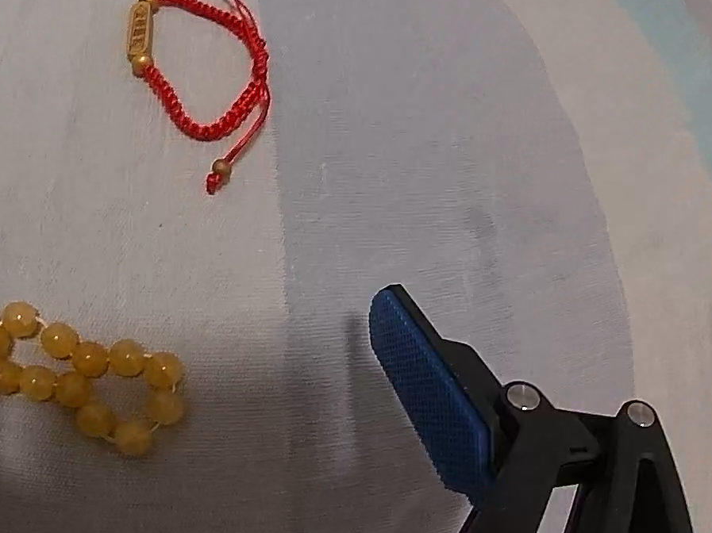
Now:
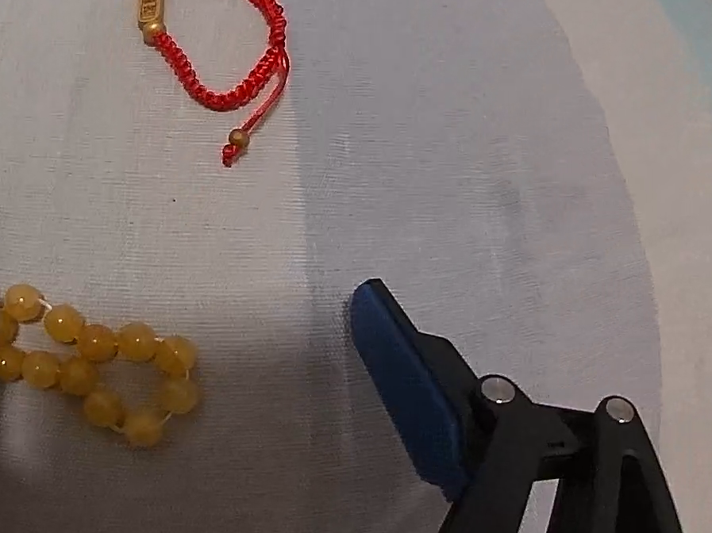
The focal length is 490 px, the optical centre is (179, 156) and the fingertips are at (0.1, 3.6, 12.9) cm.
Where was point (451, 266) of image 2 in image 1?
[422, 290]
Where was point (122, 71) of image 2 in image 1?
[113, 102]
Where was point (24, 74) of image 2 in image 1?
[19, 103]
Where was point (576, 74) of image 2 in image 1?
[552, 98]
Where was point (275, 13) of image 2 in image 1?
[258, 46]
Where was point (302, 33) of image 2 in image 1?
[283, 66]
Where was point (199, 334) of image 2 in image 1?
[185, 352]
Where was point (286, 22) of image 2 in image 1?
[268, 55]
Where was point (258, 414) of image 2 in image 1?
[240, 427]
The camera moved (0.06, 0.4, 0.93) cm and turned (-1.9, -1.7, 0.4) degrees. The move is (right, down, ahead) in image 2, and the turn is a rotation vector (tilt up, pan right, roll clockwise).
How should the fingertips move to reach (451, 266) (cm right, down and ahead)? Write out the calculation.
Match in image 1: (422, 290)
Lens distortion: too large to triangulate
Depth by eye ≈ 12.9 cm
Right of the camera ≈ 8.2 cm
Down from the camera ≈ 3.3 cm
From the fingertips = (right, down, depth) - fingertips = (8.2, 3.3, 12.9) - (0.1, 3.6, 12.9) = (8.1, -0.3, 0.0) cm
Would the fingertips close on that exact spot? no
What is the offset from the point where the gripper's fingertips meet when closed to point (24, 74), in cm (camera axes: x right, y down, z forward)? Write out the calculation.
Match in image 1: (19, 103)
Lens distortion: too large to triangulate
Depth by eye ≈ 16.4 cm
Right of the camera ≈ -5.5 cm
Down from the camera ≈ -2.9 cm
From the fingertips = (right, down, depth) - fingertips = (-5.5, -2.9, 16.4) - (0.1, 3.6, 12.9) = (-5.6, -6.5, 3.5) cm
Would the fingertips close on that exact spot? no
